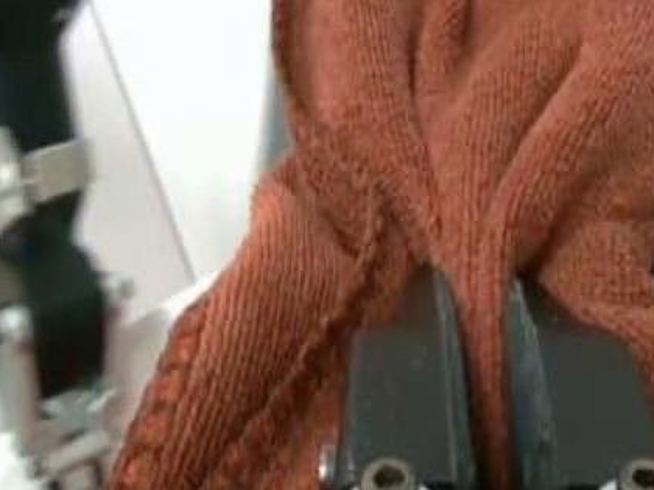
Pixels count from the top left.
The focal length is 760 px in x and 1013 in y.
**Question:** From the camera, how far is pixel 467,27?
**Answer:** Estimated at 159 mm.

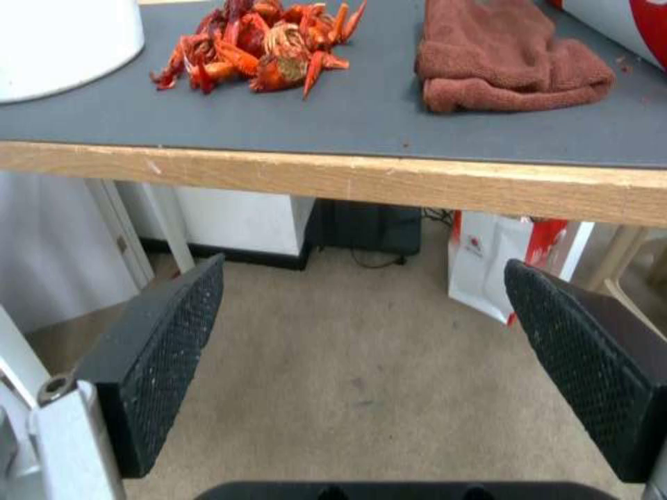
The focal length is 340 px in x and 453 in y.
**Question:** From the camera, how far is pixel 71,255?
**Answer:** Estimated at 1038 mm.

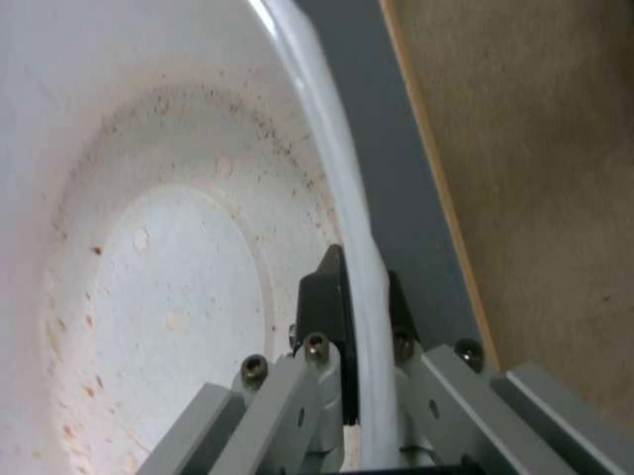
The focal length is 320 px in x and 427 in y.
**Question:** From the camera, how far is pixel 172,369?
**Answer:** Estimated at 183 mm.

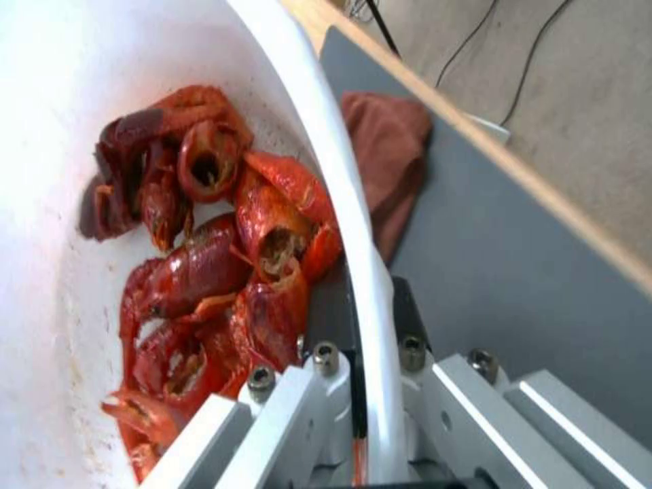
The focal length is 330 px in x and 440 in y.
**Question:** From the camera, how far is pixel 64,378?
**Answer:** Estimated at 188 mm.

